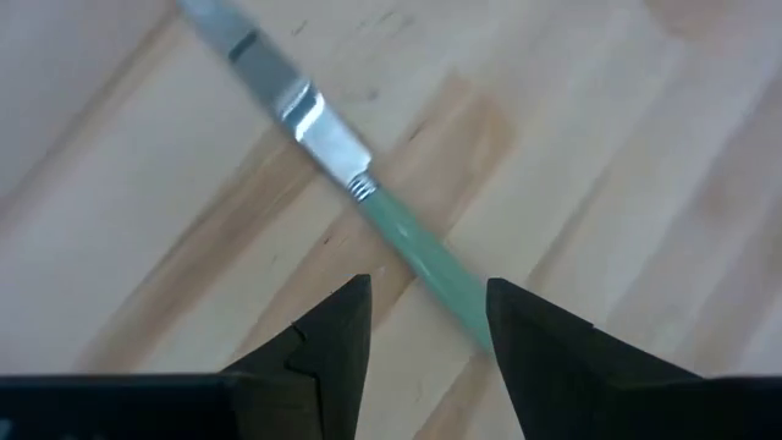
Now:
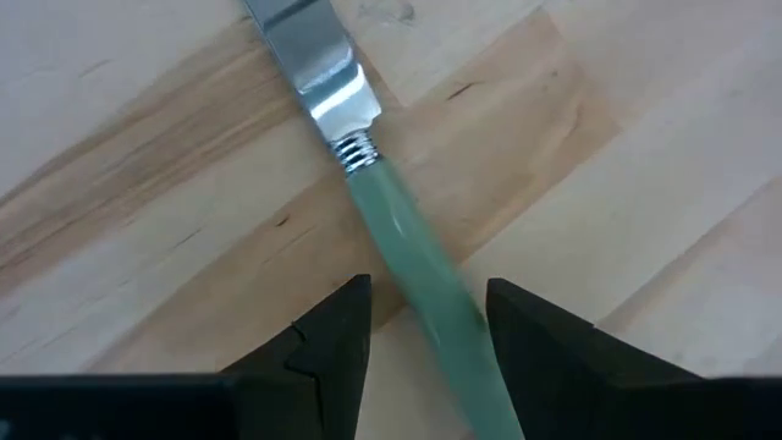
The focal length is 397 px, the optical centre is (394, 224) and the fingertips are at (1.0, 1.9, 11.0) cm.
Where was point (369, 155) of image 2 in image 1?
[371, 187]
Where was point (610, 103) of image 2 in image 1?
[511, 119]
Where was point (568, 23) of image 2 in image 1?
[473, 74]
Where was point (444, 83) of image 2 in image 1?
[404, 131]
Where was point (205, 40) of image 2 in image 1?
[255, 142]
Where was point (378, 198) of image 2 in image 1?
[383, 210]
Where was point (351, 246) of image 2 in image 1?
[372, 245]
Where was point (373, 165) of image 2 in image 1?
[375, 192]
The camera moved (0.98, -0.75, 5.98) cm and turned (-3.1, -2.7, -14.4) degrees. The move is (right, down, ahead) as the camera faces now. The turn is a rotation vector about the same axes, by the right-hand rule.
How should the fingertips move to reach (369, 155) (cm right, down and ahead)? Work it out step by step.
Same point in image 1: (371, 187)
Lens distortion: small
Without the rotation = (371, 187) rotated by (3.1, 2.7, 14.4) degrees = (402, 163)
Shift in x = 402 − 369 = 33 px
Pixels from centre = 402 − 394 = 8 px
Depth = (focal length × move right − pixels from centre × move ahead) ÷ shift = (397 × 0.98 − 8 × 5.98) ÷ 33 = (389.06 − 47.84) ÷ 33 = 341.22 ÷ 33 = 10.3 cm
Right of the camera = (x − centre x) × depth ÷ focal length = (369 − 394) × 10.3 ÷ 397 = -0.6 cm
Down from the camera = (y − centre y) × depth ÷ focal length = (155 − 224) × 10.3 ÷ 397 = -1.8 cm
From the fingertips = (right, down, depth) − fingertips = (-0.6, -1.8, 10.3) − (1.0, 1.9, 11.0) = (-1.6, -3.7, -0.7) cm
Between the fingers? no
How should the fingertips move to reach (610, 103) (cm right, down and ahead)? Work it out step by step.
Same point in image 1: (511, 119)
Lens distortion: small
Without the rotation = (511, 119) rotated by (3.1, 2.7, 14.4) degrees = (559, 130)
Shift in x = 559 − 610 = -51 px
Pixels from centre = 559 − 394 = 165 px
Depth = (focal length × move right − pixels from centre × move ahead) ÷ shift = (397 × 0.98 − 165 × 5.98) ÷ (-51) = (389.06 − 986.7) ÷ (-51) = -597.64 ÷ (-51) = 11.7 cm
Right of the camera = (x − centre x) × depth ÷ focal length = (610 − 394) × 11.7 ÷ 397 = 6.4 cm
Down from the camera = (y − centre y) × depth ÷ focal length = (103 − 224) × 11.7 ÷ 397 = -3.6 cm
From the fingertips = (right, down, depth) − fingertips = (6.4, -3.6, 11.7) − (1.0, 1.9, 11.0) = (5.4, -5.5, 0.7) cm
Between the fingers? no
